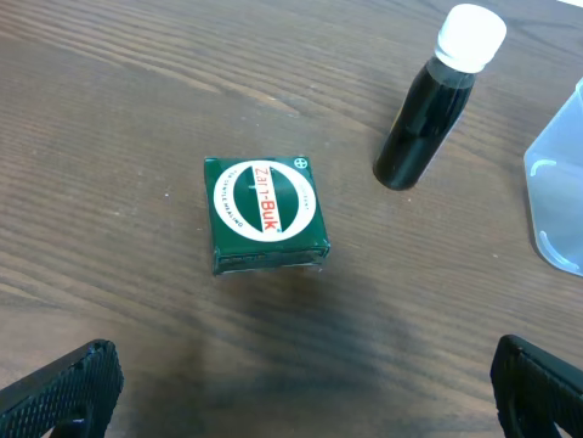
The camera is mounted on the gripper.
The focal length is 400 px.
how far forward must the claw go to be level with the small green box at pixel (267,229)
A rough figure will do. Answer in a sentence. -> The forward distance from the fingertips along the gripper's axis to the small green box at pixel (267,229) is 11 cm.
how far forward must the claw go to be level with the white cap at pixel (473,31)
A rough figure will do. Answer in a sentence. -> The forward distance from the fingertips along the gripper's axis to the white cap at pixel (473,31) is 14 cm.
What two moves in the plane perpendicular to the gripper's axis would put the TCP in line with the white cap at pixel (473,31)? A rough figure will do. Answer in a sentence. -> Aligning the claw with the white cap at pixel (473,31) in gripper coordinates takes 9 cm to the right and 7 cm up.
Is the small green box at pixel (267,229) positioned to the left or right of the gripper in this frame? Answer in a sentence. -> To reach the small green box at pixel (267,229), the hand has to go left.
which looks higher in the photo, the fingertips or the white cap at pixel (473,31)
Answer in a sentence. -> The white cap at pixel (473,31) is higher in the photo.
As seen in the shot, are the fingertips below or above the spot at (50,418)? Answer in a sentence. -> The fingertips appear above the spot at (50,418) in the shot.
